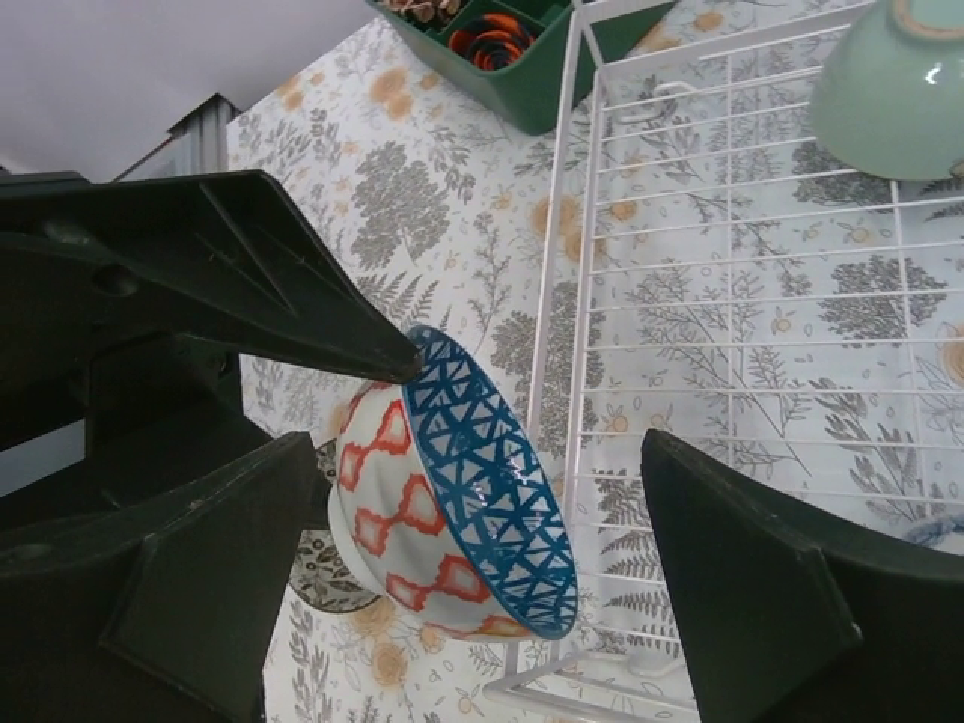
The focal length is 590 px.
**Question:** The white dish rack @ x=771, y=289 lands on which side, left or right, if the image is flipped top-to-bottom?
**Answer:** Right.

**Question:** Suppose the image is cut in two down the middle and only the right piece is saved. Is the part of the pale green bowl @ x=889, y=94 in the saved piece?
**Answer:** Yes.

